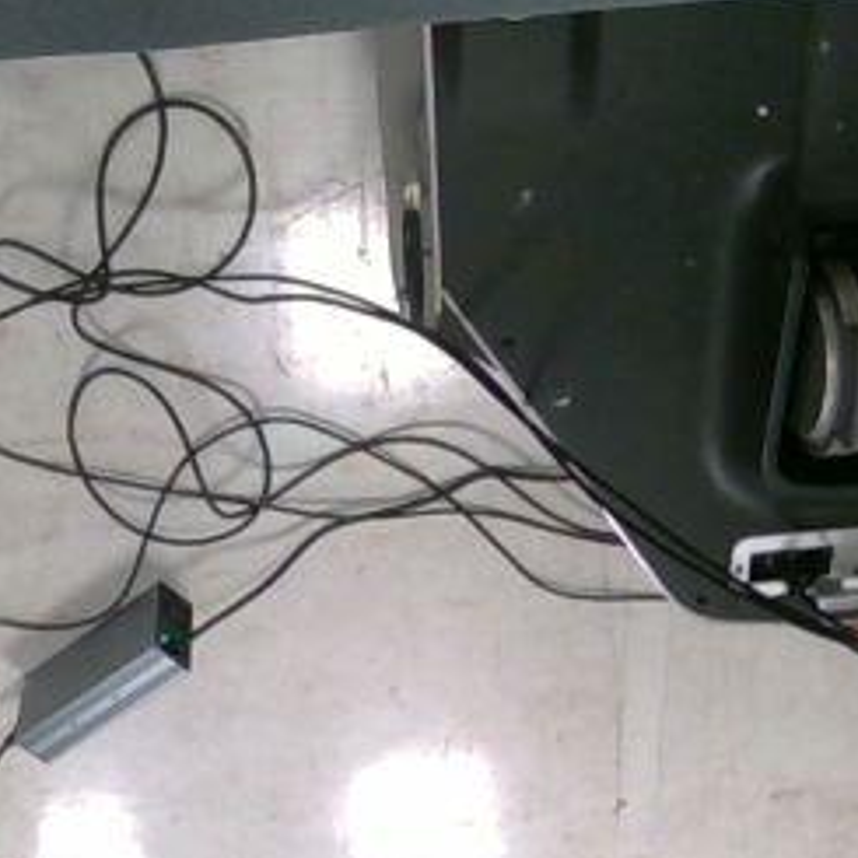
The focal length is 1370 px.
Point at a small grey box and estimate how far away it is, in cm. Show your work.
Location: (103, 684)
Opposite edges: (12, 738), (190, 613)
Span in the image = √((190 - 12)² + (738 - 613)²) = 218 px
True span ≈ 22.0 cm
Distance from the camera = focal length · true span / span in the image = 1370 · 22.0 / 218 = 138.3 cm
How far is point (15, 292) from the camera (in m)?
1.16
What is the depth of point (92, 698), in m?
1.35
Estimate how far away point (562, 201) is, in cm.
81.9
